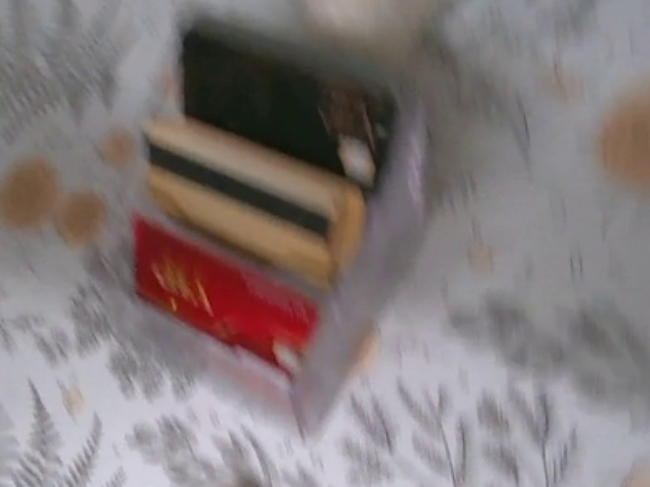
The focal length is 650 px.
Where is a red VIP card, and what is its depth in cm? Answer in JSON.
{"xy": [226, 298], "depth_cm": 24.1}
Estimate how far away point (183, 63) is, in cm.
23.8
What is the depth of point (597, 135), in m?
0.25
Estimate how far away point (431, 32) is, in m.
0.28
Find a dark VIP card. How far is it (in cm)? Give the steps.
Pixel: (274, 100)
Opposite edges: (265, 146), (300, 60)
Apparent size = √((300 - 265)² + (146 - 60)²) = 93 px
True size ≈ 3.2 cm
Distance from the camera = focal length · true size / apparent size = 650 · 3.2 / 93 = 22.4 cm
